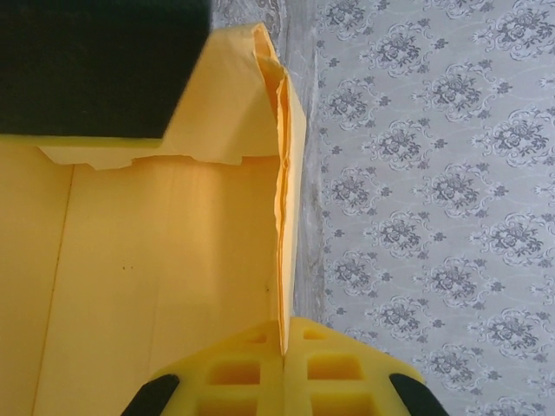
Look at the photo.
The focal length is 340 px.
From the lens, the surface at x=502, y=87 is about 37.9 cm away.
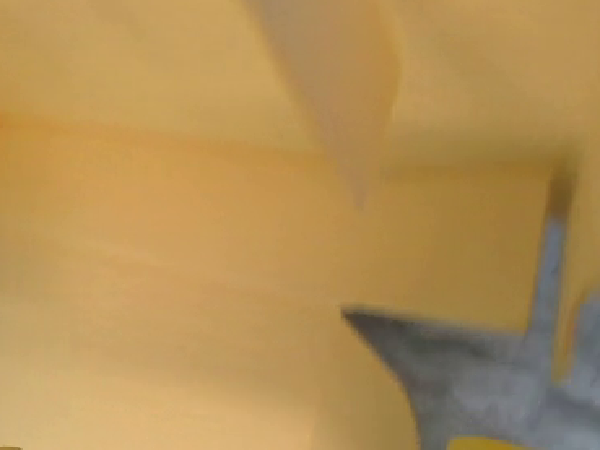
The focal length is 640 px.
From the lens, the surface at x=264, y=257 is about 18.9 cm away.
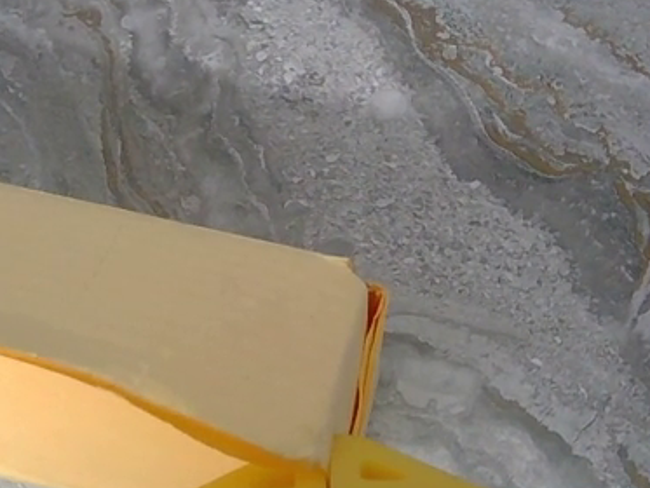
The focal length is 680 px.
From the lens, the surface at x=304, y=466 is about 8.4 cm away.
